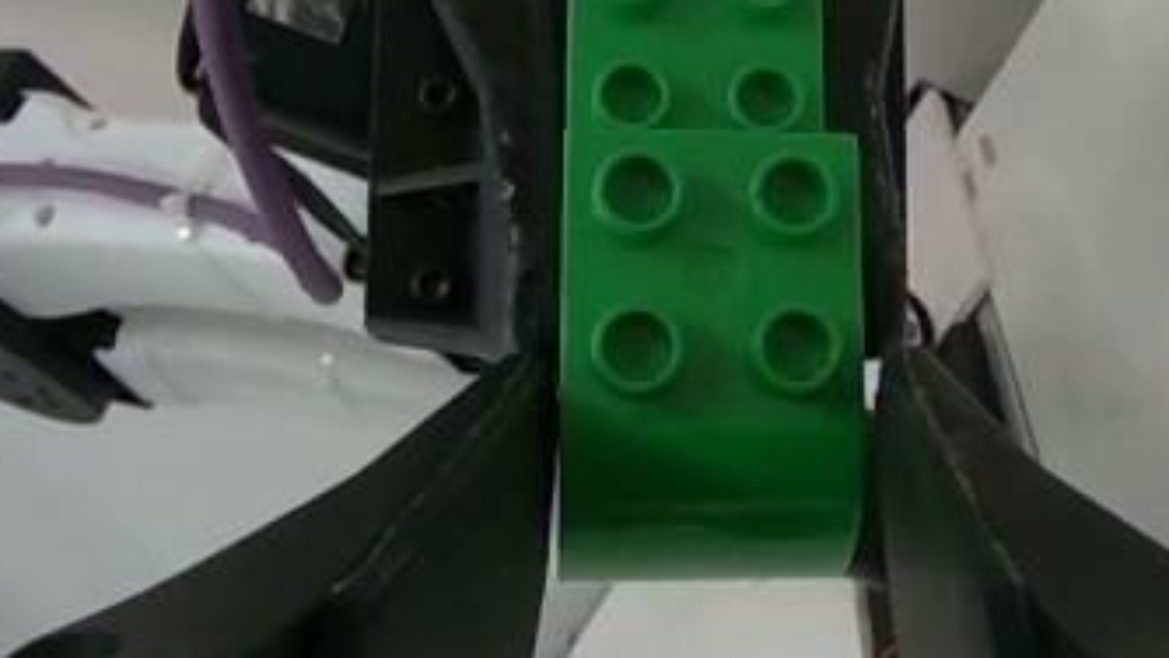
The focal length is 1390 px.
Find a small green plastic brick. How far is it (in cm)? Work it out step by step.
Position in the image: (708, 358)
Opposite edges: (565, 250), (859, 250)
Size in pixels = 859 − 565 = 294 px
Physical size ≈ 3.1 cm
Distance from the camera = focal length × physical size ÷ size in pixels = 1390 × 3.1 ÷ 294 = 14.7 cm
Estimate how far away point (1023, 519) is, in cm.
9.4
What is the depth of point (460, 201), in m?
0.218
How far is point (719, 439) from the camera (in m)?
0.139
